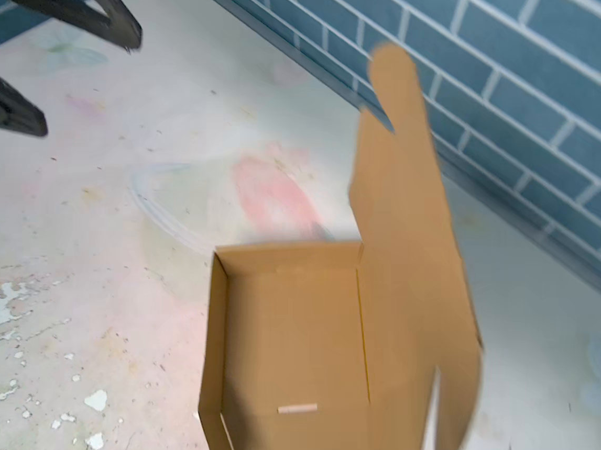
Is the point at 172,165 less than 0.8 metres away from where the picture was taken? Answer: yes
Tell me how far into the scene the point at 127,382 sits, measured from the camera. [m] Just the number. Answer: 0.367
Compute the depth of the point at 600,440 in camera coordinates. [m] Just the number. Answer: 0.317
I need to know if the point at 301,424 is closer than 0.2 metres to the camera. Answer: no
camera to the point at 111,445 distance pls
[m] Just the number. Answer: 0.340
please estimate depth for the point at 269,265
[m] Just the number. Answer: 0.411
Can you measure the point at 600,440 to the point at 329,22, in m? Just the number. Answer: 0.595
What is the Euclidean distance between the point at 111,445 and the point at 127,382, in m? Just the number. Answer: 0.054
